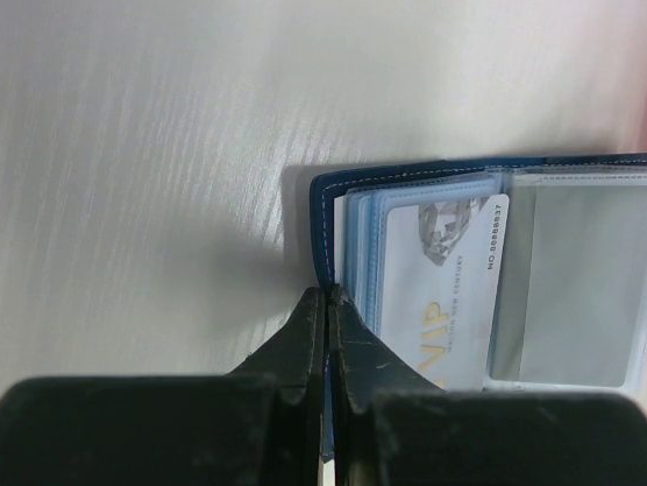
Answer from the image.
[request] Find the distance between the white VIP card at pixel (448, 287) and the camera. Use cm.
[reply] 16
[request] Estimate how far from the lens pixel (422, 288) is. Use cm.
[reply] 15
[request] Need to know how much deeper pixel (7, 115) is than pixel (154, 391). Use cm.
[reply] 7
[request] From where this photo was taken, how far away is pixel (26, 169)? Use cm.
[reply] 11
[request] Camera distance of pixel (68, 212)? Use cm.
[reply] 12
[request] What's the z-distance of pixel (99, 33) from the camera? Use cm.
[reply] 11
